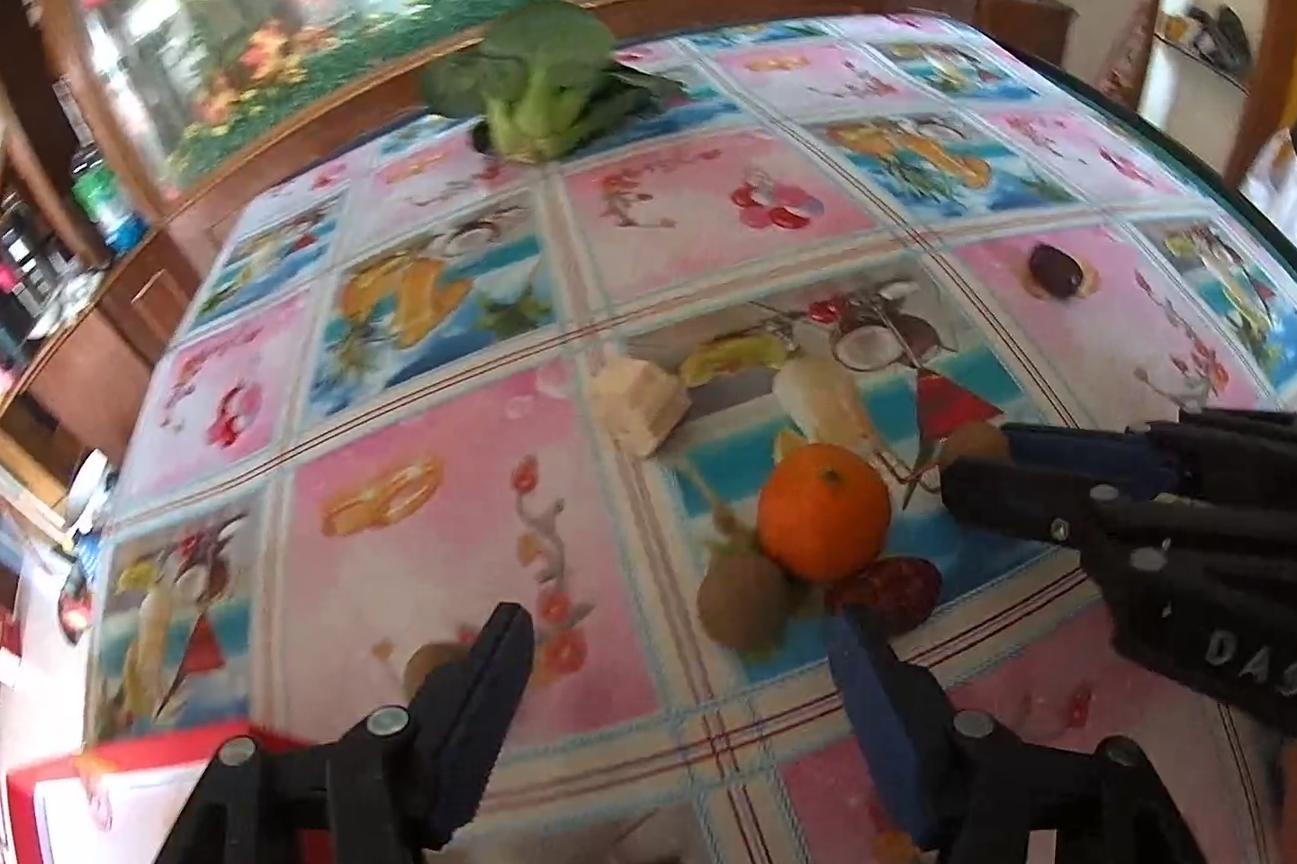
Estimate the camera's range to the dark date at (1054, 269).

17.4 cm

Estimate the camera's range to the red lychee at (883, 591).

12.2 cm

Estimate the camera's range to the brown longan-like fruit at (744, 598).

12.2 cm

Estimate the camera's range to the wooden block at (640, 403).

15.1 cm

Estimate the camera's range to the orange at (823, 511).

12.1 cm

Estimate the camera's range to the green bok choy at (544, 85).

25.1 cm

